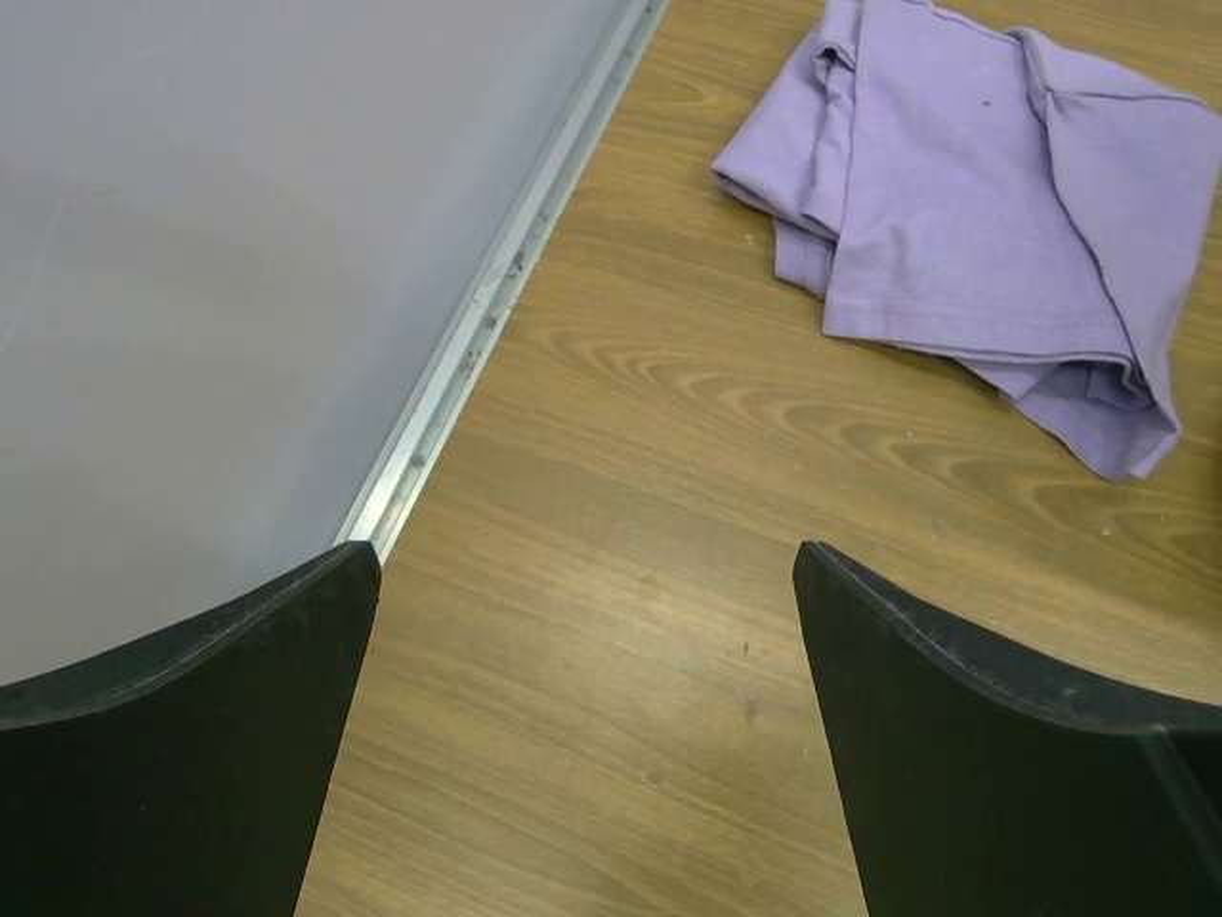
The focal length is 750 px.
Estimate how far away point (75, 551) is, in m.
0.242
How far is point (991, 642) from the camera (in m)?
0.093
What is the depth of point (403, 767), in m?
0.309
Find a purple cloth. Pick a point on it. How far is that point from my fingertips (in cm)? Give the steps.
Where the fingertips would meet: at (583, 562), depth: about 14.9 cm
Purple cloth: at (990, 199), depth: about 33.2 cm
Forward = object depth - fingertip depth = 33.2 - 14.9 = 18.3 cm
Right of the fingertips: about 17.4 cm
Down from the fingertips: about -13.9 cm
Straight-line distance = sqrt(forward^2 + right^2 + down^2) = sqrt(18.3^2 + 17.4^2 + (-13.9)^2) = 28.8 cm
